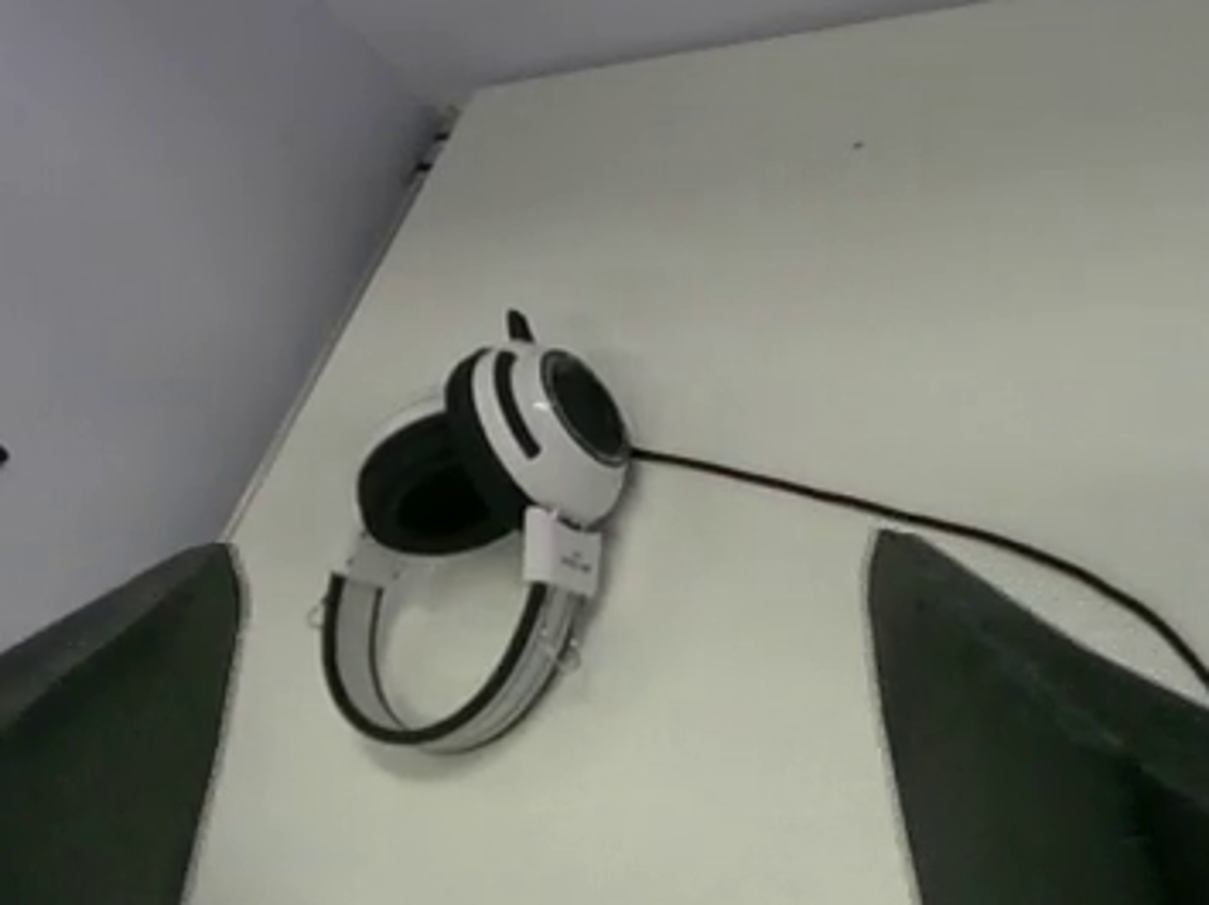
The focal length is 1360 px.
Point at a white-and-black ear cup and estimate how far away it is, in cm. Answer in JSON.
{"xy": [425, 500], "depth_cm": 68.7}
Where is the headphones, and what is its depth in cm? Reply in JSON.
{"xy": [520, 449], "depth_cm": 61.8}
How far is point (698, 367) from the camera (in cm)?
69.8
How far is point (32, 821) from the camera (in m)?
0.10
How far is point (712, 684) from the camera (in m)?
0.58
